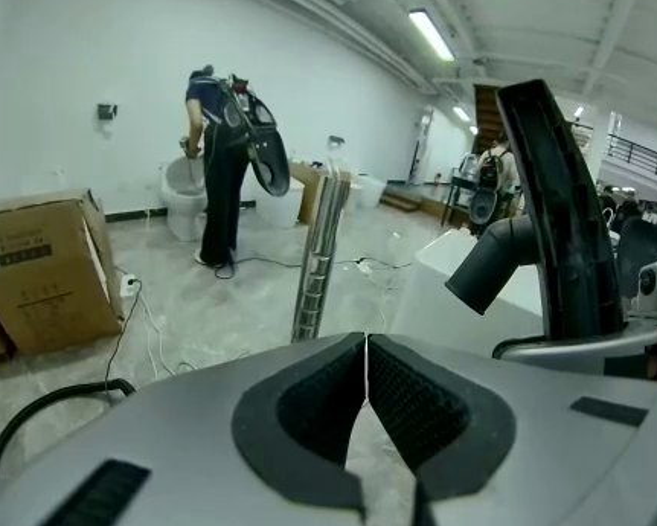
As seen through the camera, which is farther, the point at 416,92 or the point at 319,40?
the point at 416,92

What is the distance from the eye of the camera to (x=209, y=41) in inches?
59.42

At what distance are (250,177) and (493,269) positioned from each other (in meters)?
2.835

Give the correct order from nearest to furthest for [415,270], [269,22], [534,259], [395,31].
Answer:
[534,259] < [415,270] < [269,22] < [395,31]

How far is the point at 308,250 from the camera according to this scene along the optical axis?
0.741 feet

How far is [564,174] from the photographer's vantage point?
107 mm

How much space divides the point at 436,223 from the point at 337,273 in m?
2.484

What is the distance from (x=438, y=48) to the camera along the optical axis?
1.865 m

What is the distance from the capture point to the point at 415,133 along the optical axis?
429.1cm

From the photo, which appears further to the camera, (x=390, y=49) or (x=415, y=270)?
(x=390, y=49)

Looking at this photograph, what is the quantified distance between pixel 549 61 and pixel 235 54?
150.09 inches

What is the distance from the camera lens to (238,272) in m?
1.638

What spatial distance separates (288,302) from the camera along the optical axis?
1452 mm

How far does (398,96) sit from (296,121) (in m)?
2.341

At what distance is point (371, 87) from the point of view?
9.902 ft

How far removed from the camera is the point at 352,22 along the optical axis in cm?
184.4

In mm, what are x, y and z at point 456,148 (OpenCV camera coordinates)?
(2888, -2555, 4284)

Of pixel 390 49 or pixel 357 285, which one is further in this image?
pixel 390 49

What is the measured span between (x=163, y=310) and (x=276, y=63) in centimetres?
265.9

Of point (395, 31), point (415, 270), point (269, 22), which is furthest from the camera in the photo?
point (395, 31)

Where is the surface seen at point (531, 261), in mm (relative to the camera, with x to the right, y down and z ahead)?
(145, 5, 130)

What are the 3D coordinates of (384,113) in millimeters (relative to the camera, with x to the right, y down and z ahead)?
(964, -2678, 3495)

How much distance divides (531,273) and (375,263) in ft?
4.146
